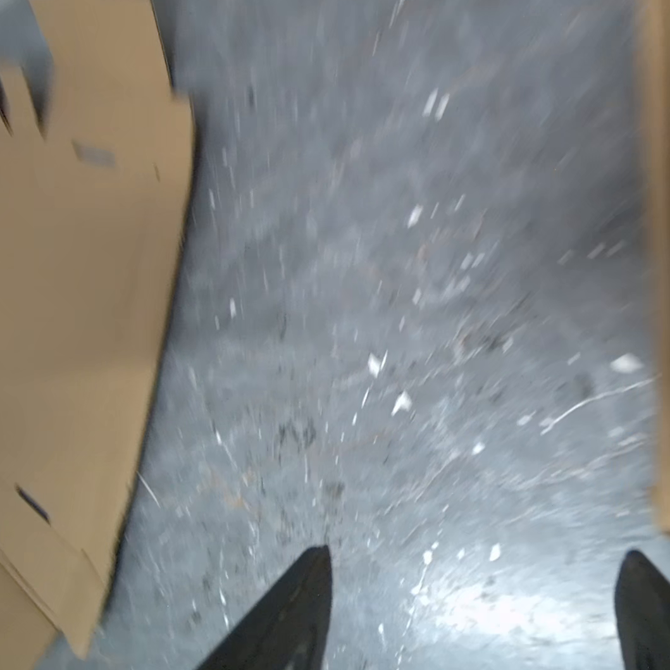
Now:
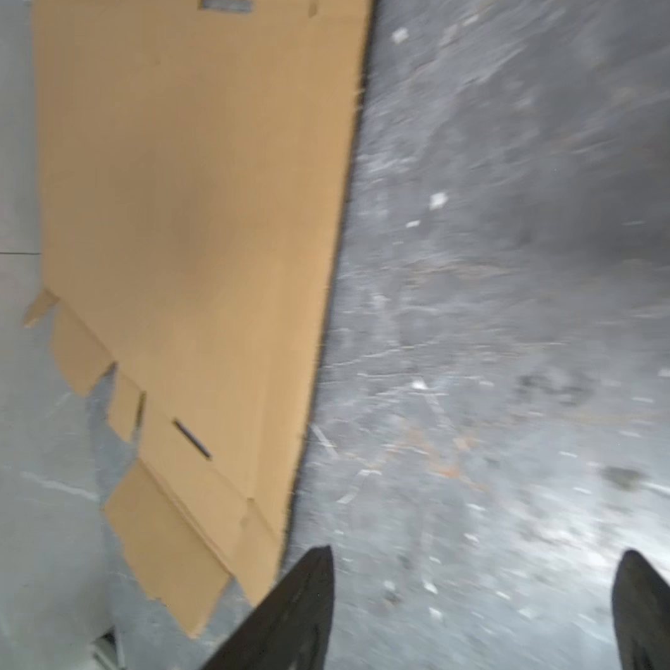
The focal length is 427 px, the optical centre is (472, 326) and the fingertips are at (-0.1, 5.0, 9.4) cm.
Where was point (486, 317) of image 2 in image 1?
[260, 388]
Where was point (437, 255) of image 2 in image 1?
[231, 344]
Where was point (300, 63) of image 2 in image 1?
[146, 208]
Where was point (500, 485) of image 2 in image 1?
[268, 508]
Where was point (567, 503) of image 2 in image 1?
[306, 514]
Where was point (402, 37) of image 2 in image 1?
[212, 202]
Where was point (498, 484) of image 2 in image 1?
[266, 507]
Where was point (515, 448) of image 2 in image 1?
[277, 479]
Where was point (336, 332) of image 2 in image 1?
[162, 401]
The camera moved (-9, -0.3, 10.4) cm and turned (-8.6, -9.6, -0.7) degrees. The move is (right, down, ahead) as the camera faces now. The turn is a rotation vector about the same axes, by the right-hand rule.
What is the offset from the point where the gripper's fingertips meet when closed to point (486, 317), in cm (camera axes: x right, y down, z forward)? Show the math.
Same point in image 1: (260, 388)
Lens distortion: small
With the camera's turn undone = (260, 388) rotated by (8.6, 9.6, 0.7) degrees = (344, 319)
Parallax in x = 344 - 486 = -142 px
Pixels from centre = 344 - 472 = -128 px
Depth = (focal length * move right - pixels from centre * move ahead) / parallax = (427 * (-9) - (-128) * 10.4) / (-142) = (-3843 - (-1331.2)) / (-142) = -2511.8 / (-142) = 17.7 cm
Right of the camera = (x - centre x) * depth / focal length = (486 - 472) * 17.7 / 427 = 0.6 cm
Down from the camera = (y - centre y) * depth / focal length = (317 - 326) * 17.7 / 427 = -0.4 cm
Offset = (right, down, depth) - fingertips = (0.6, -0.4, 17.7) - (-0.1, 5.0, 9.4) = (0.7, -5.4, 8.3) cm
If I closed now, would that point be between the fingertips? no
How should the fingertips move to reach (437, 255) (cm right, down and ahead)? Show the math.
Same point in image 1: (231, 344)
Lens distortion: small
With the camera's turn undone = (231, 344) rotated by (8.6, 9.6, 0.7) degrees = (317, 278)
Parallax in x = 317 - 437 = -120 px
Pixels from centre = 317 - 472 = -155 px
Depth = (focal length * move right - pixels from centre * move ahead) / parallax = (427 * (-9) - (-155) * 10.4) / (-120) = (-3843 - (-1612)) / (-120) = -2231 / (-120) = 18.6 cm
Right of the camera ≈ -1.5 cm
Down from the camera ≈ -2.9 cm
Offset = (right, down, depth) - fingertips = (-1.5, -2.9, 18.6) - (-0.1, 5.0, 9.4) = (-1.4, -7.9, 9.2) cm
If I closed now, would that point be between the fingertips? no
